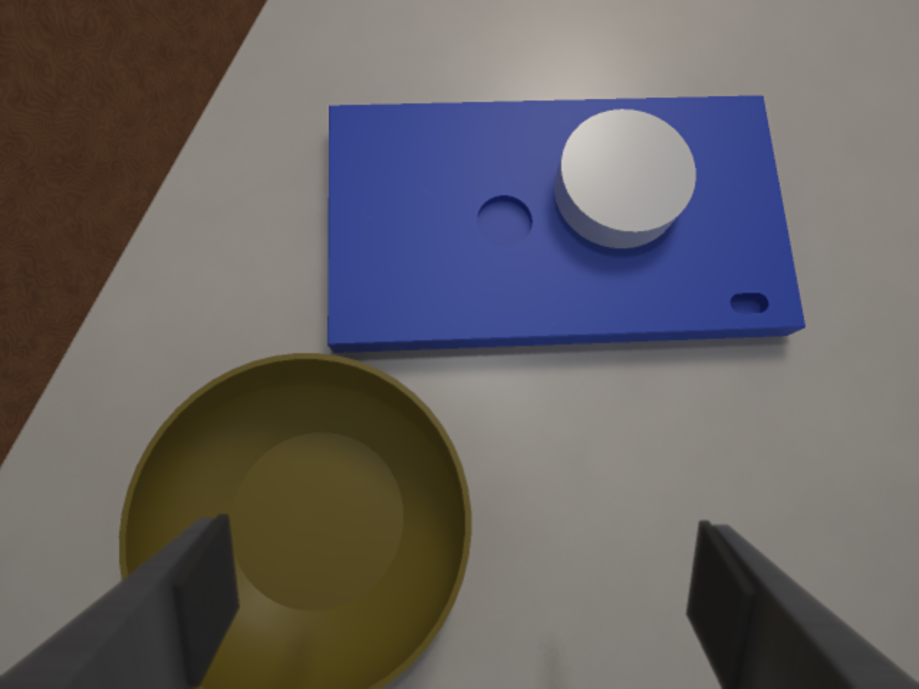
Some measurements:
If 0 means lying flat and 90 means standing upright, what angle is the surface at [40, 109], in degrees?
90°
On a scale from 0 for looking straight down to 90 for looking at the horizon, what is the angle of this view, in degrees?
14°
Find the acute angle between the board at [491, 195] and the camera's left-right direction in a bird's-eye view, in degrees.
3°
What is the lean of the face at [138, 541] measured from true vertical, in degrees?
8°
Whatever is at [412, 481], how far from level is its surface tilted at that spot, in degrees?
32°
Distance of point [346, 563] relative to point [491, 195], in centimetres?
15 centimetres
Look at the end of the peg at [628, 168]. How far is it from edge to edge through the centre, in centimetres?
5 centimetres
